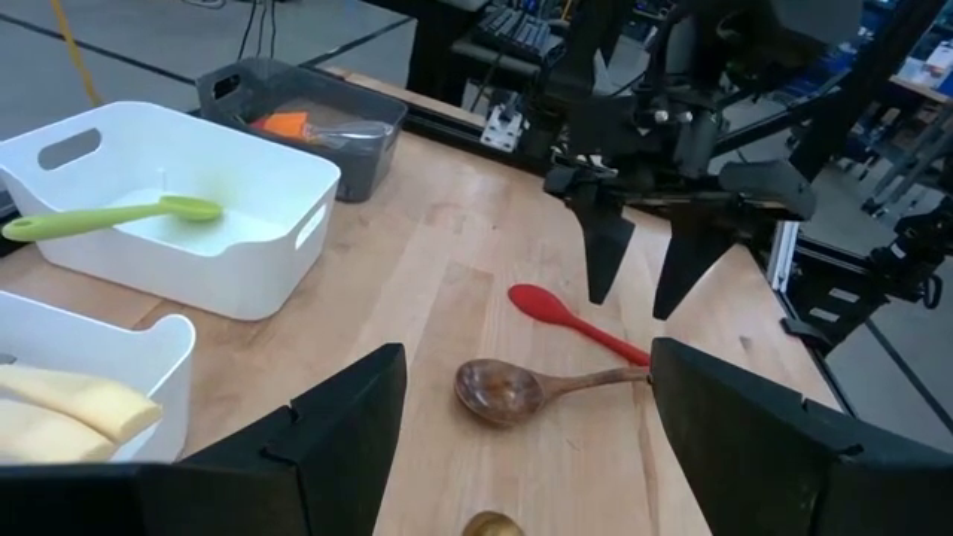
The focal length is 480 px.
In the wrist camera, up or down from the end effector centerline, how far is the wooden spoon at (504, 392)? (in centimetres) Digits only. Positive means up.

-14.1

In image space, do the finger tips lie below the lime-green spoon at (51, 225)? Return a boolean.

true

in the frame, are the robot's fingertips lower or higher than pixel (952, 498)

higher

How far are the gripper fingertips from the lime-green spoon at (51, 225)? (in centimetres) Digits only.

29.7

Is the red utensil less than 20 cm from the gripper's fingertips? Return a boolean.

false

